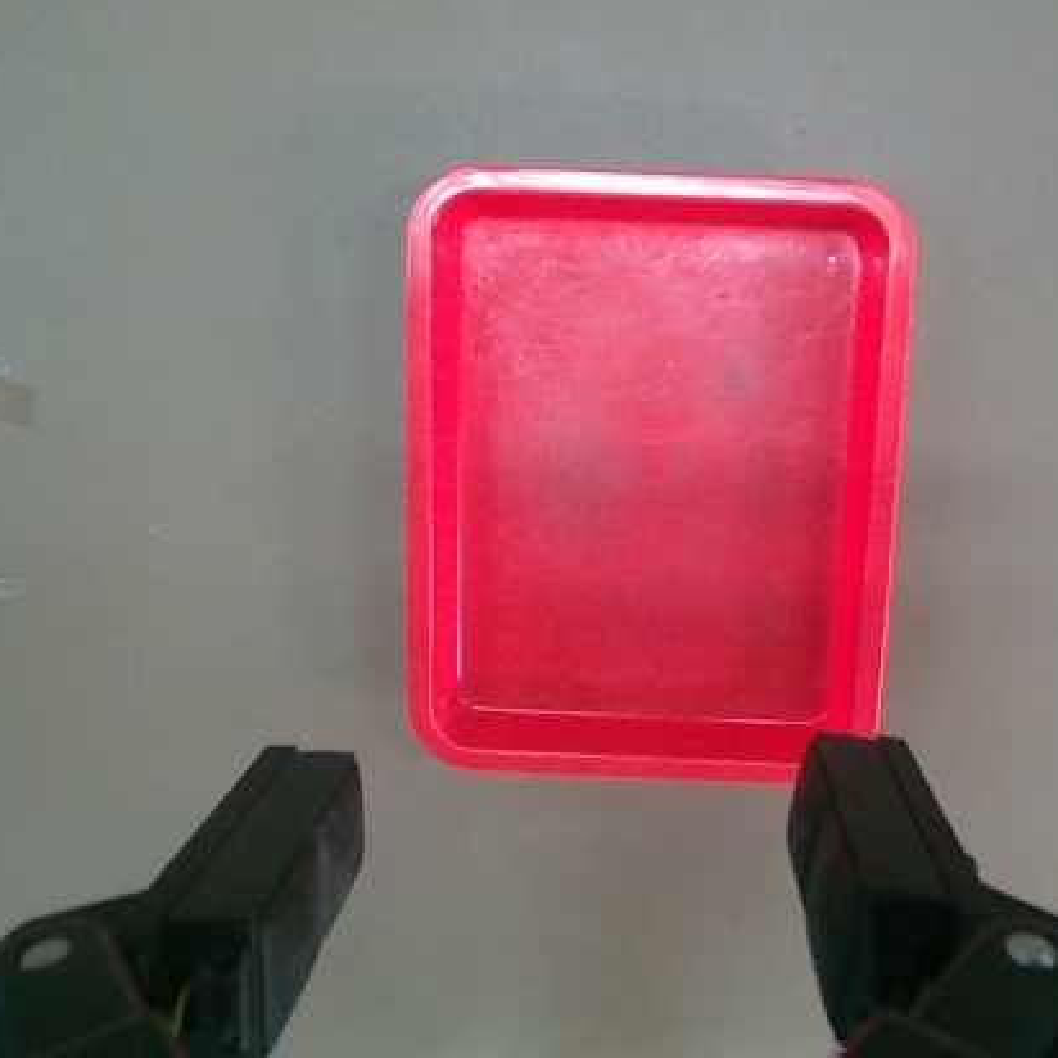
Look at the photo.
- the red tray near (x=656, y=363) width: 265 millimeters
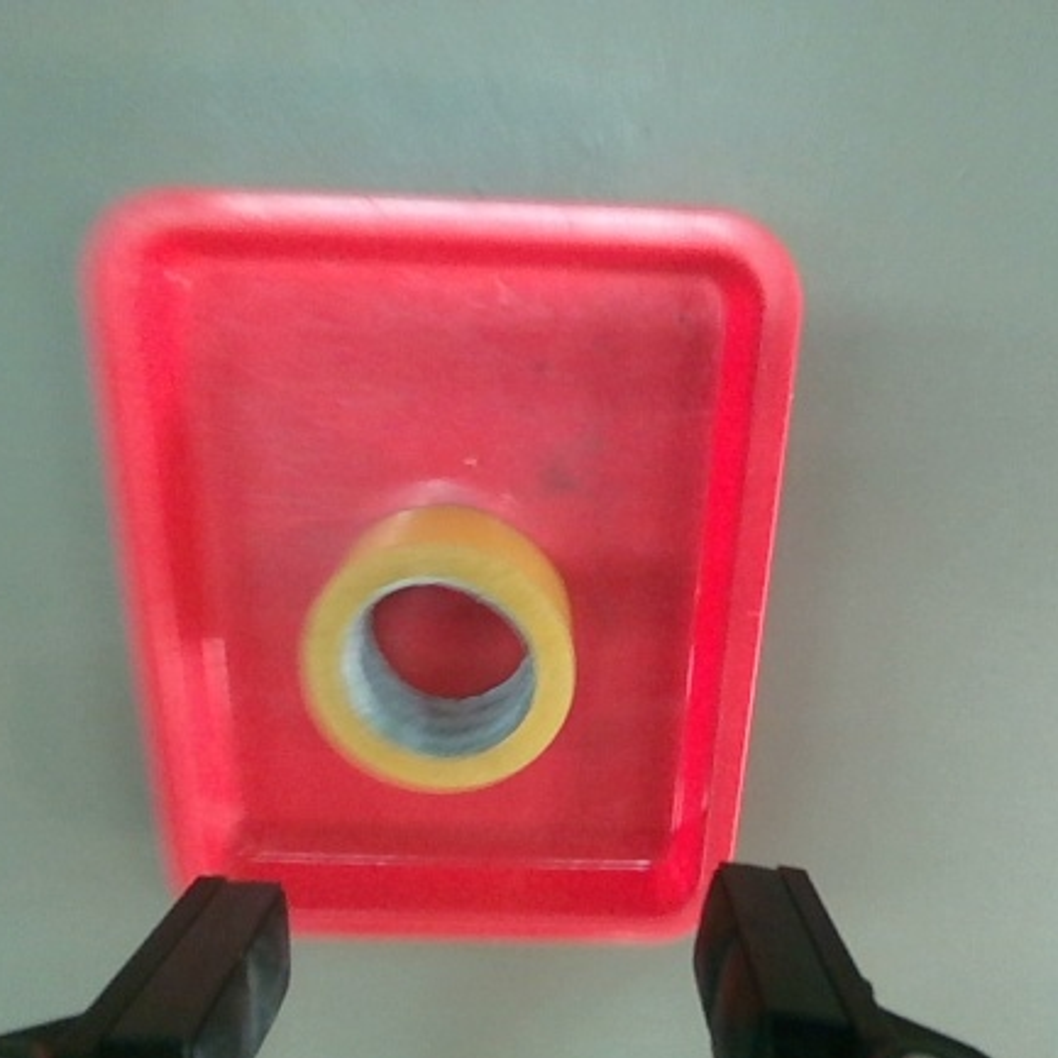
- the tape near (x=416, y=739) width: 113 millimeters
